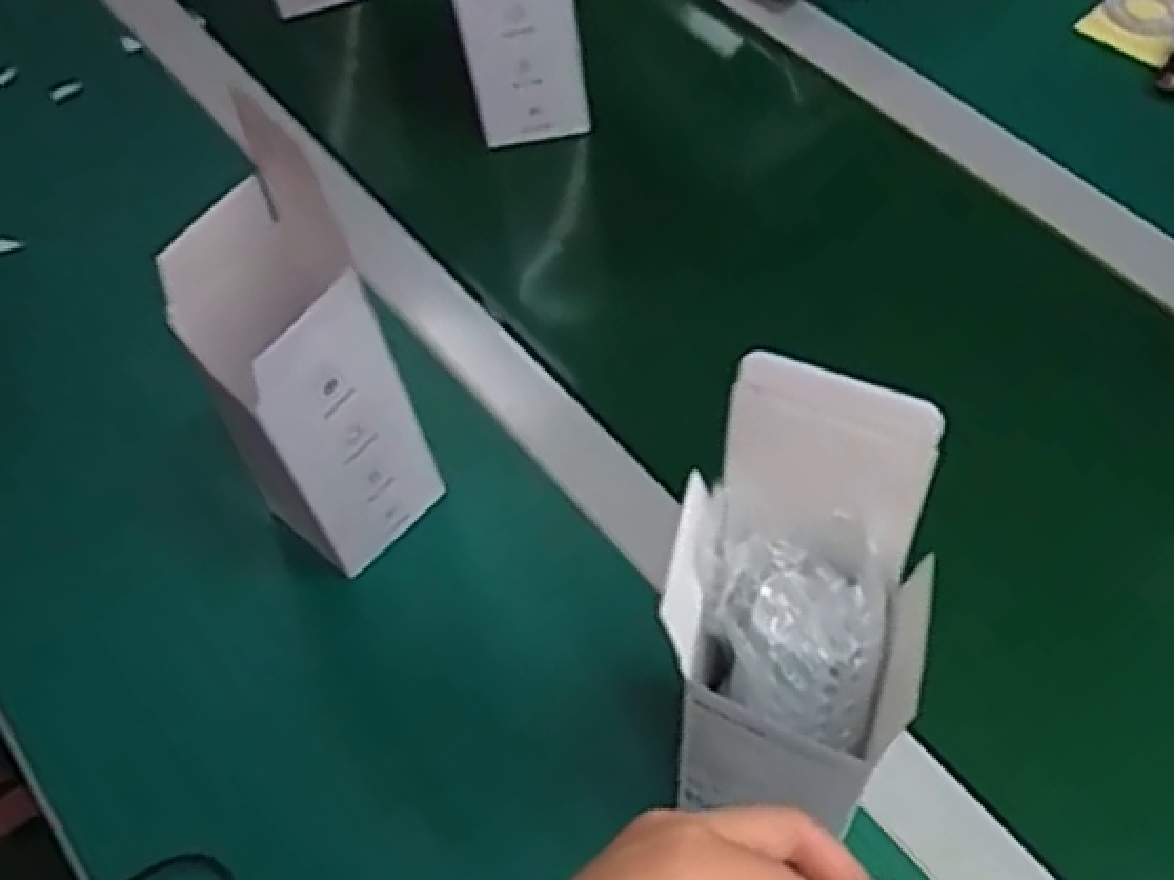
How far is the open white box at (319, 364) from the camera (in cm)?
55.5
